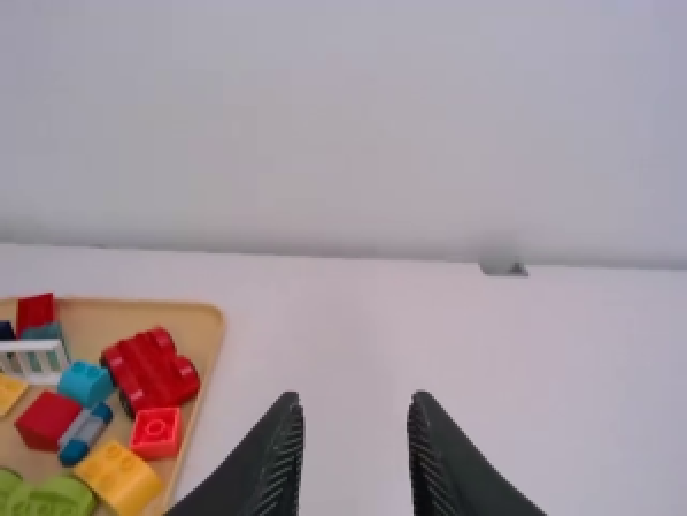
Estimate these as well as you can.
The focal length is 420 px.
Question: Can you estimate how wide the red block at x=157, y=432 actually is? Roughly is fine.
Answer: 4 centimetres

